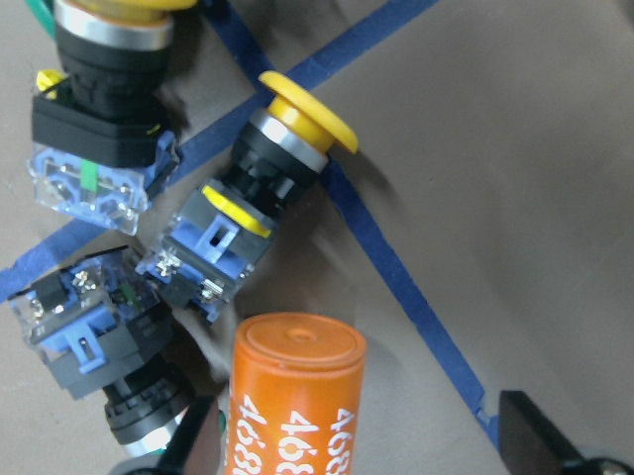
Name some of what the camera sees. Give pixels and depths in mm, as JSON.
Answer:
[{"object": "printed orange cylinder", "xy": [297, 396], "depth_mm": 135}]

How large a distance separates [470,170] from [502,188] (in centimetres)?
1.5

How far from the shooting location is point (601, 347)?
19.2 cm

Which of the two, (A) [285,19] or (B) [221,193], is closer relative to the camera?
(B) [221,193]

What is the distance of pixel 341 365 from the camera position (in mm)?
140

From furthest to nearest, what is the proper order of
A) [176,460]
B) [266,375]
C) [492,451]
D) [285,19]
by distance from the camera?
[492,451] > [285,19] > [266,375] > [176,460]

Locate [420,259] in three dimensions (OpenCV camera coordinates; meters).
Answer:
(0.040, 0.008, 0.181)

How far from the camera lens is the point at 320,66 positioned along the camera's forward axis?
16.6cm

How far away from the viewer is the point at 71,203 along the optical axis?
0.478 feet

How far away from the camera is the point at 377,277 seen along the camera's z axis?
7.14 inches

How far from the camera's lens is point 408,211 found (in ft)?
0.582

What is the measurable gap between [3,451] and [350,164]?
181 mm

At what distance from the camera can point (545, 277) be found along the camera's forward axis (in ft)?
0.607

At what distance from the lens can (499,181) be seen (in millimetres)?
177

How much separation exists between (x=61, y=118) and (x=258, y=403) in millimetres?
100

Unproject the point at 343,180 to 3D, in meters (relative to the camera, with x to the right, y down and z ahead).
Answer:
(0.009, -0.022, 0.174)

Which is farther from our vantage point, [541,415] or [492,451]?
[492,451]

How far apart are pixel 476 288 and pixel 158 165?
128 millimetres
